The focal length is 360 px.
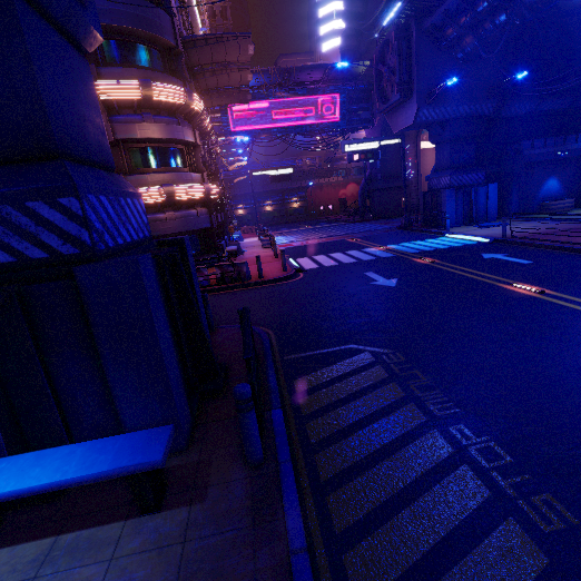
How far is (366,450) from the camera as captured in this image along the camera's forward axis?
4663 mm

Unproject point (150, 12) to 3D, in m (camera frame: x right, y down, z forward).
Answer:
(-6.65, -13.31, 18.23)

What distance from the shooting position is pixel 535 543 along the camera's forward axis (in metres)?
3.10

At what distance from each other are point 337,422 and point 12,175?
5.44m

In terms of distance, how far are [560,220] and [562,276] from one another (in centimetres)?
1378

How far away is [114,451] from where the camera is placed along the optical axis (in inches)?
155

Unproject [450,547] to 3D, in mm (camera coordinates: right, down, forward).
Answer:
(1527, 2448, 3199)

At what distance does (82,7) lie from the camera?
236 inches

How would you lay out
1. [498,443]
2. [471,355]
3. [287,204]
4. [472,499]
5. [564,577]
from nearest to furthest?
1. [564,577]
2. [472,499]
3. [498,443]
4. [471,355]
5. [287,204]

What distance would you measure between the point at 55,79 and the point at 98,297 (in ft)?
10.3

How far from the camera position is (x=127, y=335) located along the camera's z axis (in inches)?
178

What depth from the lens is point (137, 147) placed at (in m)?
18.9

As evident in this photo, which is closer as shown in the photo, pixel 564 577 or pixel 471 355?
pixel 564 577

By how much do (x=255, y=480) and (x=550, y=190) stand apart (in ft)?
101

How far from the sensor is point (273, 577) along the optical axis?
9.89ft

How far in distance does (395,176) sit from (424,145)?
220 inches

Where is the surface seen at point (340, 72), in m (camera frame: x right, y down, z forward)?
(5.42, -23.10, 39.04)

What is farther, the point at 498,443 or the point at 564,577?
the point at 498,443

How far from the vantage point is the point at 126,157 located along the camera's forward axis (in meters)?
18.6

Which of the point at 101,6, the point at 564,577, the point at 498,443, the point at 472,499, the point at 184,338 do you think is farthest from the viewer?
the point at 101,6

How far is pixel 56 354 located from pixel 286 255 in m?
19.9

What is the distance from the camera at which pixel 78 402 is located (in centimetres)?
478

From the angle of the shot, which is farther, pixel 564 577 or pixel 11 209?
pixel 11 209
